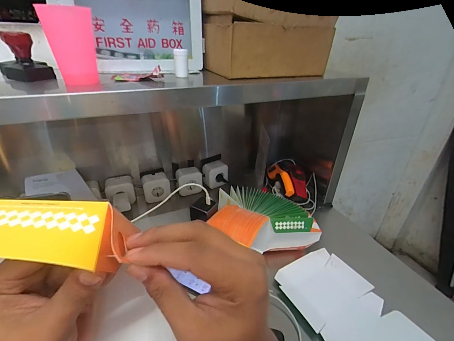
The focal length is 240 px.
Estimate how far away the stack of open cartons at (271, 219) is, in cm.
61.4
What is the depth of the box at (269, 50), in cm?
56.7
